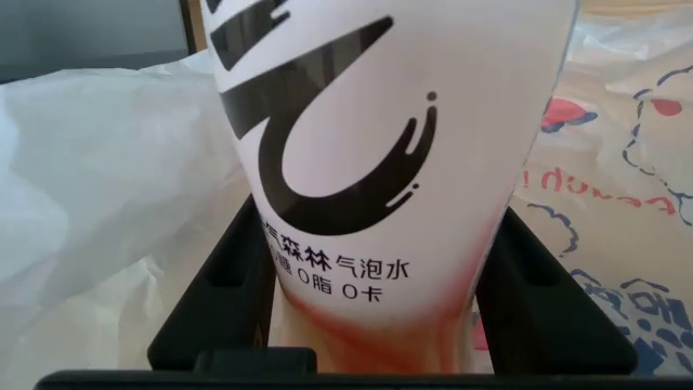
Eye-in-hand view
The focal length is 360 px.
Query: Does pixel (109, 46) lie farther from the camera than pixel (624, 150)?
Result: Yes.
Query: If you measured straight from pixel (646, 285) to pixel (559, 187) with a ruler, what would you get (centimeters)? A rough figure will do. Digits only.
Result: 7
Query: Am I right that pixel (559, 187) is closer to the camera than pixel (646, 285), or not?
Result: No.
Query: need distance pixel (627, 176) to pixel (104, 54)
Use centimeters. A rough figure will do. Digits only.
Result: 48
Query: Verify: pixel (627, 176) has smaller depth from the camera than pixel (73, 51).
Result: Yes.
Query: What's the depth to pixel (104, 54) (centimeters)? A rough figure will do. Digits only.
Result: 38
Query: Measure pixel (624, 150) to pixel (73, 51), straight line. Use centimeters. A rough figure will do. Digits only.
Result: 52
